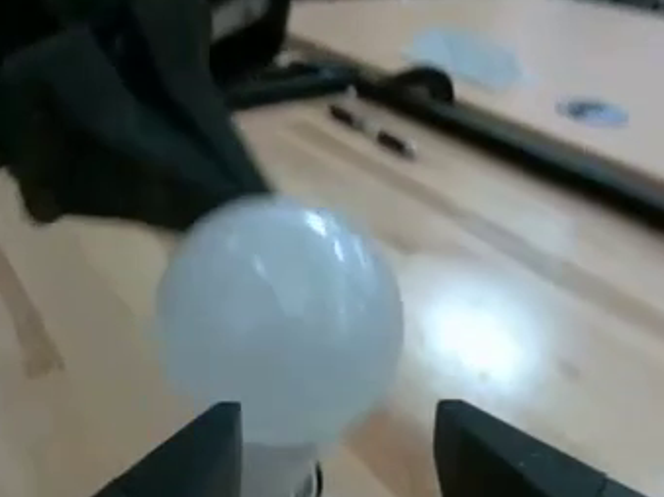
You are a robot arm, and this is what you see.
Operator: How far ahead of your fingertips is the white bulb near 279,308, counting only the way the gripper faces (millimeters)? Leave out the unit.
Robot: 24
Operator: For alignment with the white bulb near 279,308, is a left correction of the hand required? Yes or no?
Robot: Yes.
